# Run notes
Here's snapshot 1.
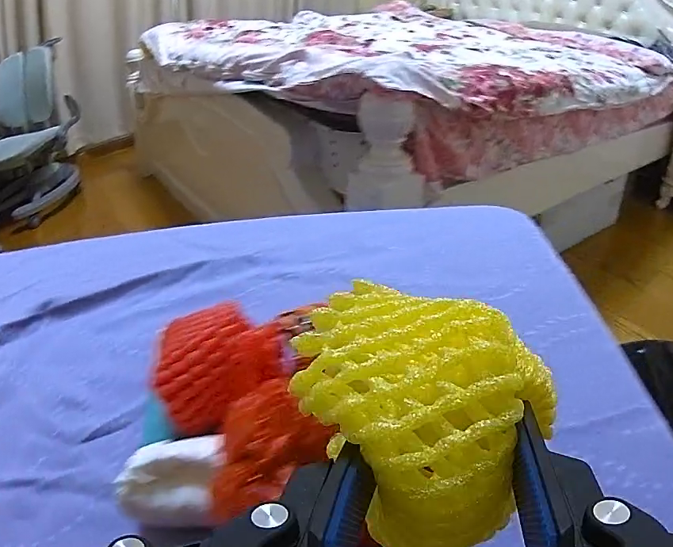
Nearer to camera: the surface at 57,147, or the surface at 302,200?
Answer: the surface at 302,200
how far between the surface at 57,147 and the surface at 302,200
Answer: around 176.0 cm
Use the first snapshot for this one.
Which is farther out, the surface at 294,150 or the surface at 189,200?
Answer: the surface at 189,200
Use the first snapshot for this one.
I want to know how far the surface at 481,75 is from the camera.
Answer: around 90.6 cm
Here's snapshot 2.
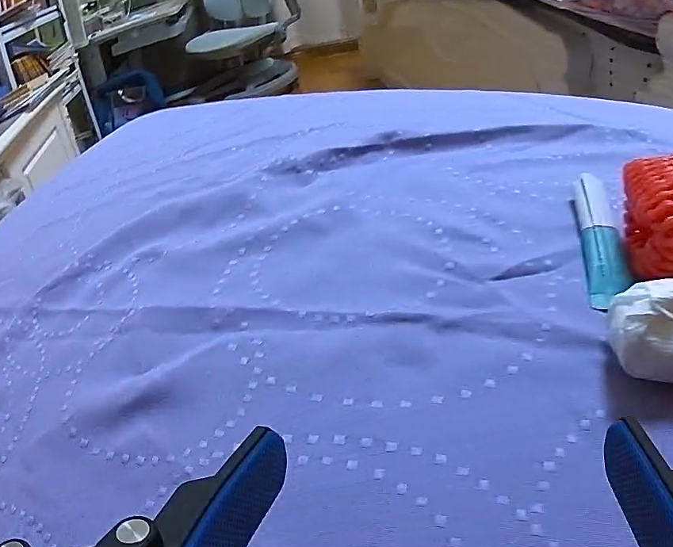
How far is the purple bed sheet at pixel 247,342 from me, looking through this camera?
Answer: around 21.3 cm
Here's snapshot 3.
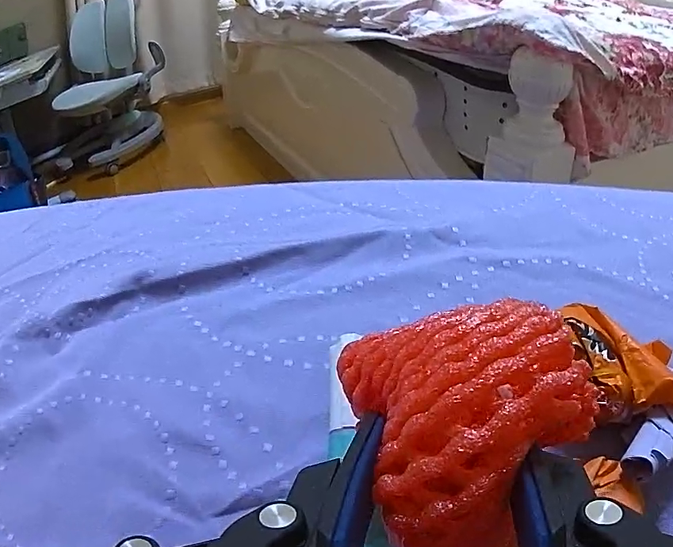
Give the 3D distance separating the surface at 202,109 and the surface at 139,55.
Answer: around 53.9 cm
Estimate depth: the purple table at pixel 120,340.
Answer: around 24.3 cm
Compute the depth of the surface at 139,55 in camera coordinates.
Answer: around 220.3 cm
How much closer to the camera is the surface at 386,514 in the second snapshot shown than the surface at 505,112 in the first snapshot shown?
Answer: 76.8 cm
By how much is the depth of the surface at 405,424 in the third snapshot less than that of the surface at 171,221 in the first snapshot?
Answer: 180.1 cm
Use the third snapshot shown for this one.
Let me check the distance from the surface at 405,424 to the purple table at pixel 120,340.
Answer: around 19.5 cm
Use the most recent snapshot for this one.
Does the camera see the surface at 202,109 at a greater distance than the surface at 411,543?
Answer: yes
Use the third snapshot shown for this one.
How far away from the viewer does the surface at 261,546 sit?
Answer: around 6.8 cm
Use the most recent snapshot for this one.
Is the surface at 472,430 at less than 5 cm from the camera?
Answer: no
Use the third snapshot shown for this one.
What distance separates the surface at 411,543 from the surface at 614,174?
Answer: around 95.9 cm
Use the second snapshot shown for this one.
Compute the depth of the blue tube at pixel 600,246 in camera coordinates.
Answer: around 21.0 cm
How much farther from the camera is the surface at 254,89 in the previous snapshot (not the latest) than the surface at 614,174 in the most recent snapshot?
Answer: 142.2 cm
